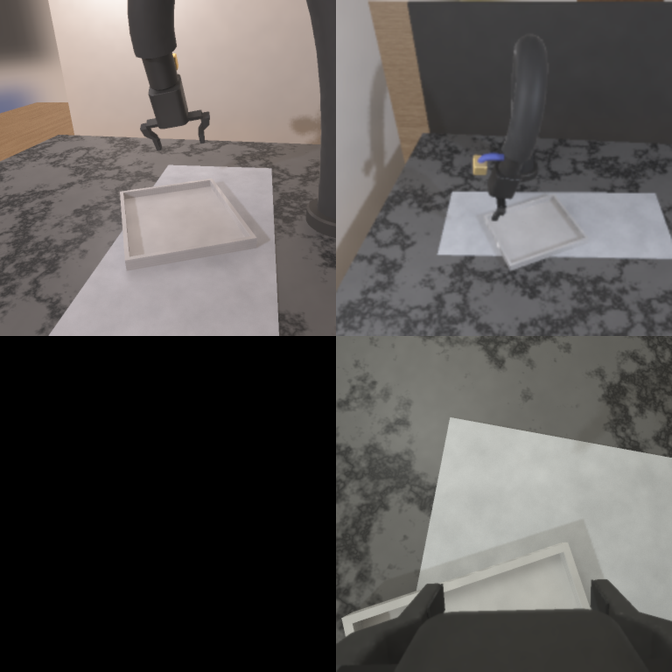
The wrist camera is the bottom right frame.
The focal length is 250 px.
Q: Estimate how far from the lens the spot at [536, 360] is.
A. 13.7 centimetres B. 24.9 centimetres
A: B. 24.9 centimetres
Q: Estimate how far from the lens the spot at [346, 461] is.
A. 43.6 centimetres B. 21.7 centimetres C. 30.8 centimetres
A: B. 21.7 centimetres
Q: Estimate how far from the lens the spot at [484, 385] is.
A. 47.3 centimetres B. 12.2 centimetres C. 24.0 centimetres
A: C. 24.0 centimetres
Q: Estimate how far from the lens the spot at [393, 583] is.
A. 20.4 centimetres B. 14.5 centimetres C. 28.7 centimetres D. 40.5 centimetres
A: A. 20.4 centimetres
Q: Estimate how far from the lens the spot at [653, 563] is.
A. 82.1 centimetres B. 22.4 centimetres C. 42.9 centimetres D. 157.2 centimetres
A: B. 22.4 centimetres
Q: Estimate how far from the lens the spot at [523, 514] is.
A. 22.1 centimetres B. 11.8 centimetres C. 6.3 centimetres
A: A. 22.1 centimetres
